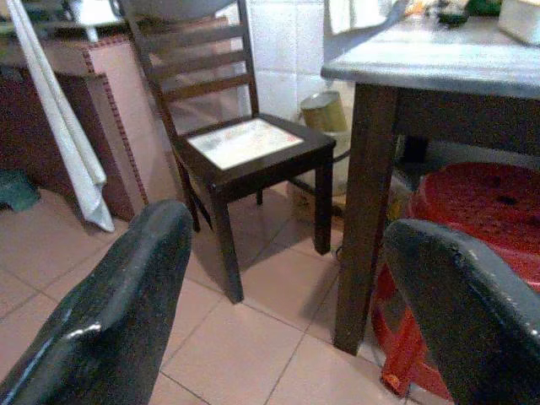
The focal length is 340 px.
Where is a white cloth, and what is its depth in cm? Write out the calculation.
Position in the image: (349, 14)
Edges: (330, 17), (386, 17)
Size in the image = 386 - 330 = 56 px
True size ~ 15.9 cm
Distance = focal length * true size / size in the image = 340 * 15.9 / 56 = 96.5 cm
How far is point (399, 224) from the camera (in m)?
0.101
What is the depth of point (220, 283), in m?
1.087
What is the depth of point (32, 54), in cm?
94.2
